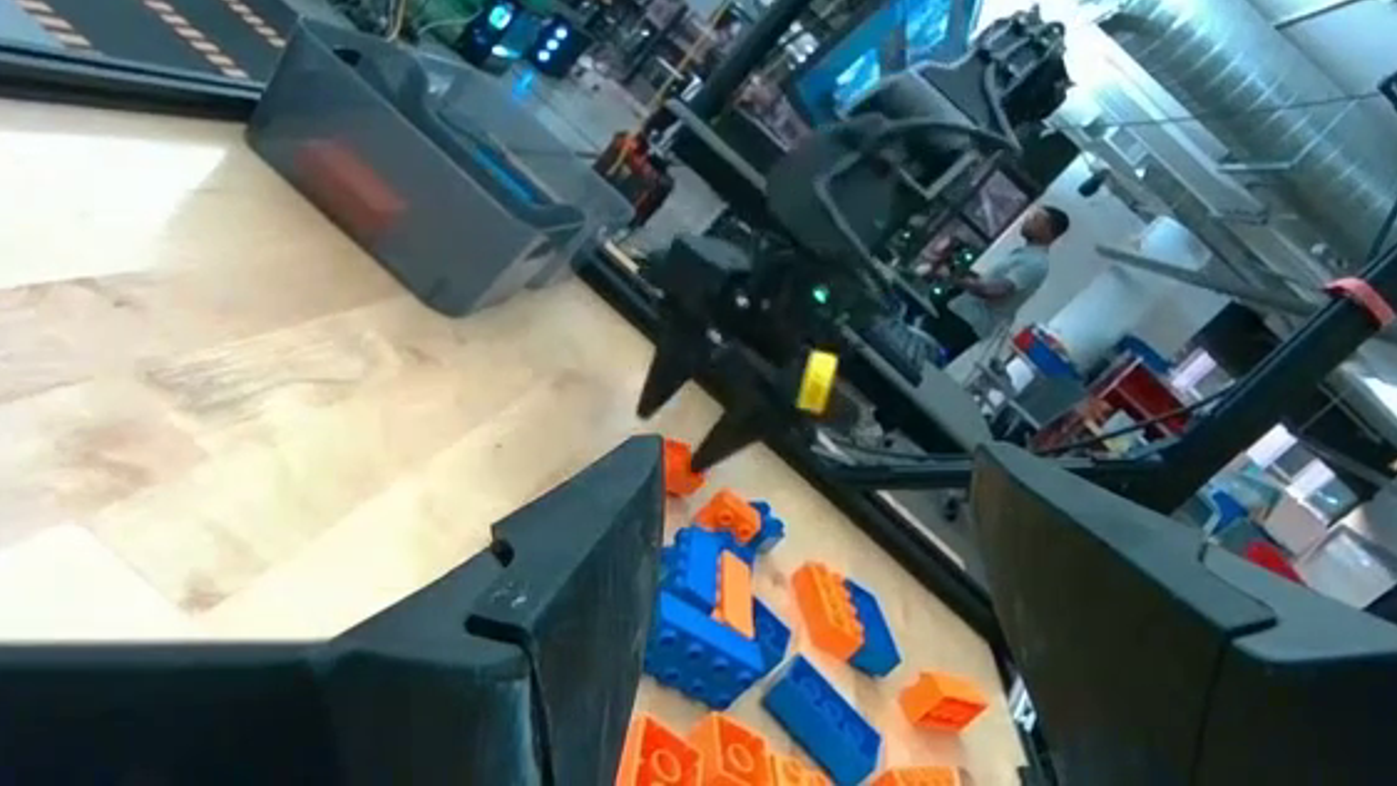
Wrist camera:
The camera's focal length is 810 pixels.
**Does the small orange block @ (943, 700) surpass 2.5 centimeters in width?**
yes

**How far are the small orange block @ (943, 700) and the grey bin @ (396, 135) from each other in cm?**
50.2

**Can you tell how far the blue block @ (806, 702) is from the camera in cm?**
42.4

**Guess how far the grey bin @ (396, 135) is from the lens. (Unit: cm)**
48.5

